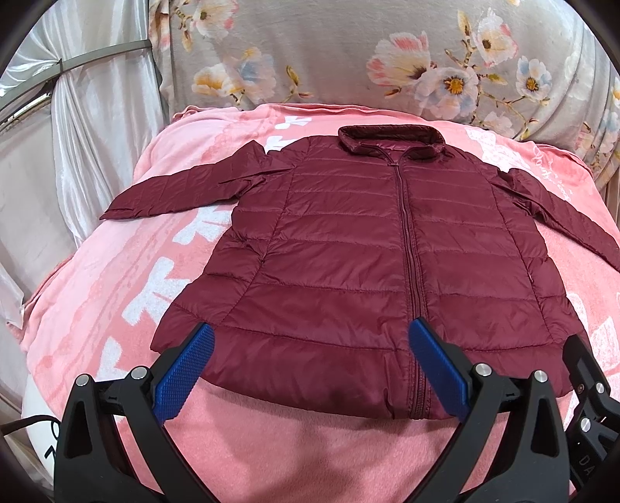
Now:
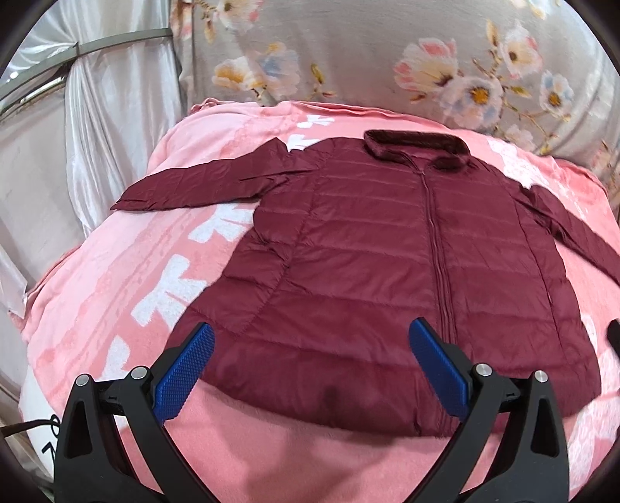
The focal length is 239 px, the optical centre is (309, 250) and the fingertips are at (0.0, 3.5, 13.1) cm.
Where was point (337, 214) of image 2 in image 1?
[310, 209]
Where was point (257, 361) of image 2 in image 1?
[234, 348]
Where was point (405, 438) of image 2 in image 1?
[380, 420]
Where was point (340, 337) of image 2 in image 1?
[311, 322]
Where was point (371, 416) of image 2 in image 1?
[343, 397]
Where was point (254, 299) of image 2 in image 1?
[232, 292]
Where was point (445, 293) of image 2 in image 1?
[416, 277]
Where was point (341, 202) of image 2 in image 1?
[315, 197]
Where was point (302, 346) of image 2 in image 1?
[274, 333]
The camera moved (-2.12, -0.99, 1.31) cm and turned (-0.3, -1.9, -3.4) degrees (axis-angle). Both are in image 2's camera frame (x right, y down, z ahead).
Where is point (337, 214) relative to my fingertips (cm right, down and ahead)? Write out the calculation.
Match in image 1: (310, 209)
Lens distortion: small
Without the rotation = (310, 209) rotated by (0.3, 1.9, 3.4) degrees = (320, 208)
Parallax in x = 320 - 337 = -17 px
Pixels from centre = 320 - 309 = 11 px
Depth = (focal length · move right - pixels from centre · move ahead) / parallax = (239 · (-2.12) - 11 · 1.31) / (-17) = (-506.68 - 14.41) / (-17) = -521.09 / (-17) = 30.7 cm
Right of the camera = (x - centre x) · depth / focal length = (337 - 309) · 30.7 / 239 = 3.6 cm
Down from the camera = (y - centre y) · depth / focal length = (214 - 250) · 30.7 / 239 = -4.6 cm
Offset = (right, down, depth) - fingertips = (3.6, -4.6, 30.7) - (0.0, 3.5, 13.1) = (3.6, -8.1, 17.6) cm
Between the fingers? no
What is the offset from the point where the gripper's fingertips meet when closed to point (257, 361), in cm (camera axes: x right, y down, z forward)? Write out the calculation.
Match in image 1: (234, 348)
Lens distortion: too large to triangulate
Depth ≈ 17.4 cm
Right of the camera ≈ -4.2 cm
Down from the camera ≈ 8.9 cm
Offset = (right, down, depth) - fingertips = (-4.2, 8.9, 17.4) - (0.0, 3.5, 13.1) = (-4.2, 5.4, 4.3) cm
Between the fingers? no
